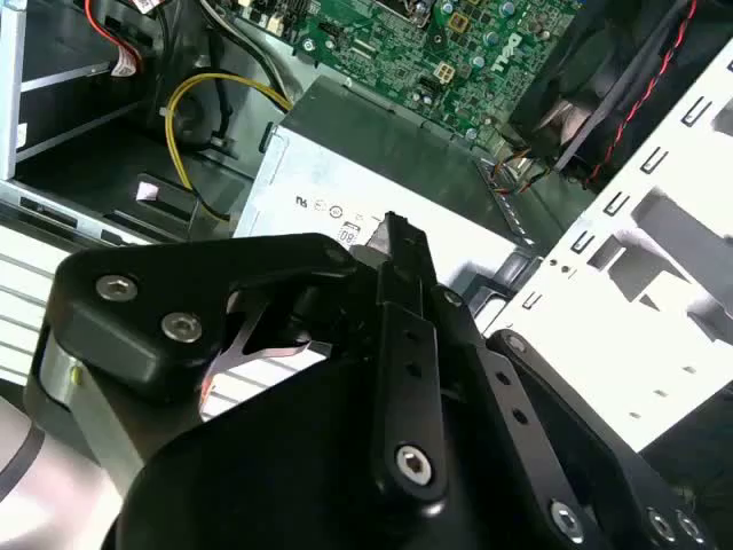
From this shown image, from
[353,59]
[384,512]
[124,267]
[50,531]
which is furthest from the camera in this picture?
[50,531]

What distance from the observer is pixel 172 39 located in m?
0.318

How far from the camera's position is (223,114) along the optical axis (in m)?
0.346

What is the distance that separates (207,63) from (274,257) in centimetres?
28.1

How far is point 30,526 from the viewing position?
373 millimetres

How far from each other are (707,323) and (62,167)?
0.526m

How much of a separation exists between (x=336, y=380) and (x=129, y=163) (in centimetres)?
27.3

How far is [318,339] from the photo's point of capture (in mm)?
114

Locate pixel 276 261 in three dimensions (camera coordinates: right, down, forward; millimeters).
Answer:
(-21, -2, 105)

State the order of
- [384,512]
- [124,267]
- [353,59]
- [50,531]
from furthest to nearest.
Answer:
[50,531]
[353,59]
[124,267]
[384,512]

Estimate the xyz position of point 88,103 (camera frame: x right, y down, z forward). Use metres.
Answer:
(-0.161, -0.098, 0.262)

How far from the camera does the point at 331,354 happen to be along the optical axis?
0.372 feet

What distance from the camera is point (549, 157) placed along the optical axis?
0.780ft

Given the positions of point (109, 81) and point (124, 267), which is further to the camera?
point (109, 81)

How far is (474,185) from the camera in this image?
0.279 meters

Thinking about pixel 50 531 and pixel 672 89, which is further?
pixel 50 531

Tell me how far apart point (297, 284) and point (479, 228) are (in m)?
0.137

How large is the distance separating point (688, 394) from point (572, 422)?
0.508 meters

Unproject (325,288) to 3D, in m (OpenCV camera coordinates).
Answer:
(-0.010, 0.004, 0.114)

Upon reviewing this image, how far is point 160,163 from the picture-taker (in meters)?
0.321

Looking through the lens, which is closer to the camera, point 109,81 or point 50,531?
point 109,81

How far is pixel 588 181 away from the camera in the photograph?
20.5cm

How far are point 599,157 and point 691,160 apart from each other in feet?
0.712
